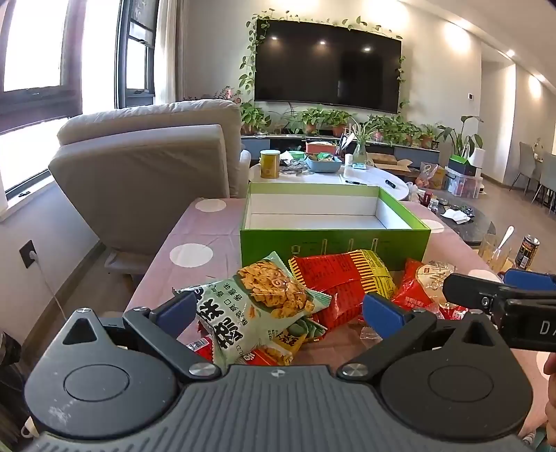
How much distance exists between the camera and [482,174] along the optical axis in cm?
337.4

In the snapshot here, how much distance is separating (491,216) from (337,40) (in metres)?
2.462

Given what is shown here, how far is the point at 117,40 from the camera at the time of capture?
1235mm

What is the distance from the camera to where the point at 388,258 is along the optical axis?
1.172ft

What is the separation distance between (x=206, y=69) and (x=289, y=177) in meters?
1.934

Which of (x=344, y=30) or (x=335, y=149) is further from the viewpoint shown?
(x=344, y=30)

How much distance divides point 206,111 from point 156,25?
2.173 meters

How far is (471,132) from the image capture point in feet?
8.706

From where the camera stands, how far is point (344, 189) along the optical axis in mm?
519

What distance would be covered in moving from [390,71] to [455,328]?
3.146 m

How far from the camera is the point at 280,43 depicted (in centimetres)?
213.6

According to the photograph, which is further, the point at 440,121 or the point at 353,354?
the point at 440,121

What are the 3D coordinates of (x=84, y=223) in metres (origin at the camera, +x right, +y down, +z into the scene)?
(-1.039, -0.054, 1.114)

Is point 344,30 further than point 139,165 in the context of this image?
Yes

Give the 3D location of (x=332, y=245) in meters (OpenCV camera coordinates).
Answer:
(0.072, 0.016, 0.341)

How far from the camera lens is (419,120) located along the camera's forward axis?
103.17 inches

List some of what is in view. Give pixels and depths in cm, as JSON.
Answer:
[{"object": "green snack bag", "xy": [257, 306], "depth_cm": 21.8}]

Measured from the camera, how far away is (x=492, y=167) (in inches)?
125.72
